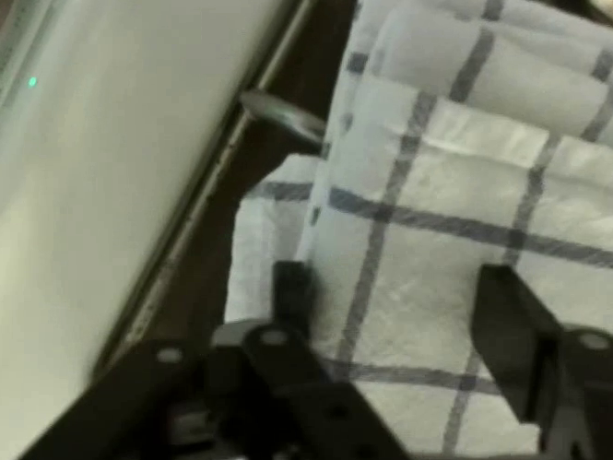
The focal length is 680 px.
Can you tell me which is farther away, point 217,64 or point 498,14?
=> point 217,64
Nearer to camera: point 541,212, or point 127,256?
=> point 541,212
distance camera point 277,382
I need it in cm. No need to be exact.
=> 11 cm
